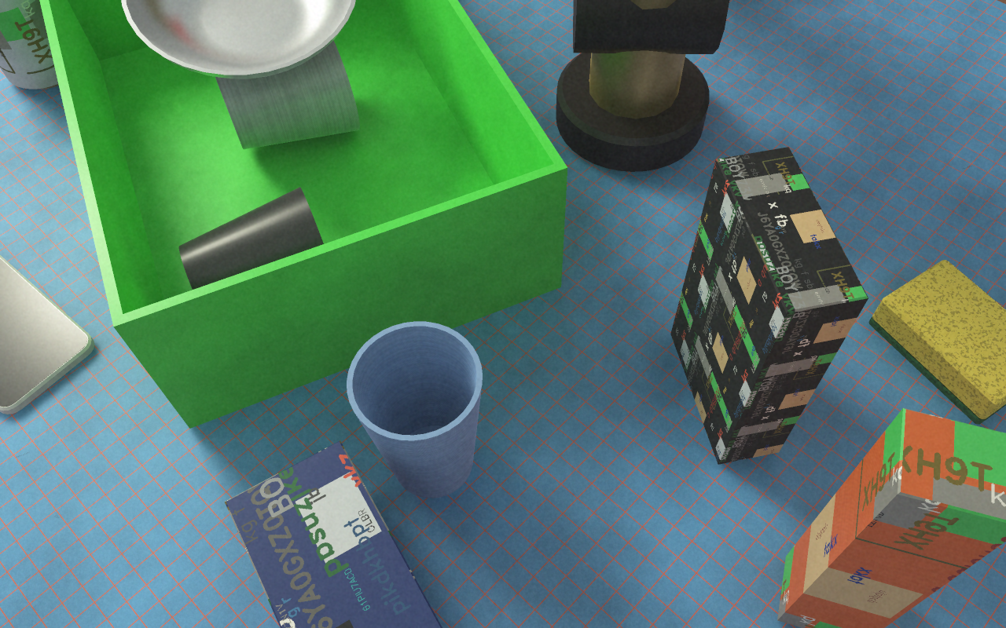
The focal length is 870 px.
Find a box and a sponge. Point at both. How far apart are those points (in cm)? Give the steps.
Box: at (761, 303), depth ≈ 40.9 cm
Sponge: at (949, 337), depth ≈ 53.5 cm
Offset in the image plane ≈ 15.5 cm
Depth offset = 53.5 - 40.9 = 12.6 cm
Total distance = √(offset in the image plane² + depth offset²) = √(15.5² + 12.6²) = 20.0 cm
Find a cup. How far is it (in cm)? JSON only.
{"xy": [417, 399], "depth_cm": 51.4}
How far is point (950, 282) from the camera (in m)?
0.557
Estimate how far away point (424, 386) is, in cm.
50.5
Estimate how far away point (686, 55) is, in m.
0.725
